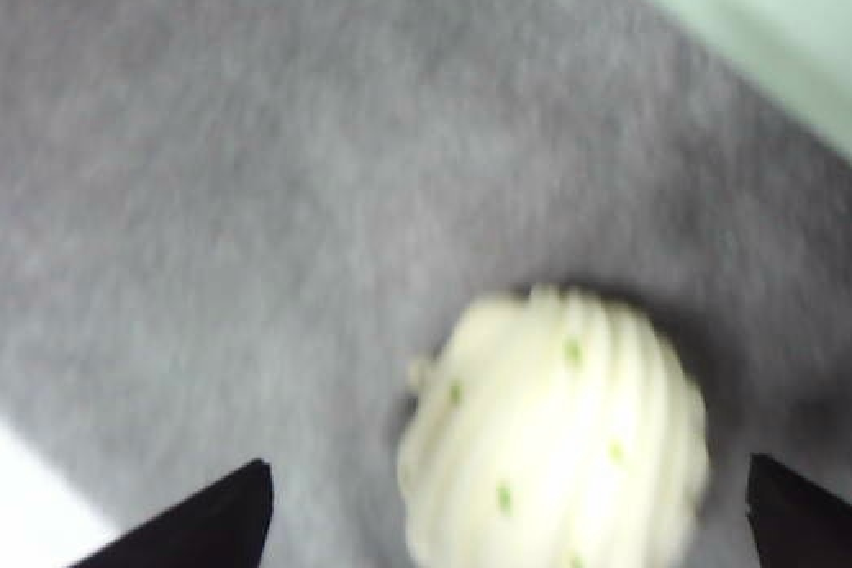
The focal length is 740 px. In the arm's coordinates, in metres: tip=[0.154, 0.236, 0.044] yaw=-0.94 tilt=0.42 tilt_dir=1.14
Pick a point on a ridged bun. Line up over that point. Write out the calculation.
Ridged bun: pixel (554, 460)
Where the gripper would land: (515, 483)
Error right in the picture ≈ 0.007 m
Error up in the picture ≈ 0.006 m
Picture right, in the arm's axes = (cos(yaw), sin(yaw)) = (cos(-0.94), sin(-0.94)) = (0.590, -0.808)
Picture up, in the arm's axes = (-sin(yaw), cos(yaw)) = (0.808, 0.590)
Move = error right * picture right + error up * picture up = 0.007 * (0.590, -0.808) + 0.006 * (0.808, 0.590) = (0.009, -0.002) m
Target = tip + move = (0.154, 0.236) + (0.009, -0.002) = (0.163, 0.234) m
Distance to move = sqrt(0.009^2 + (-0.002)^2) = 0.009 m
Lined up before the move (within 0.02 m)? 0.009 < 0.02, so yes
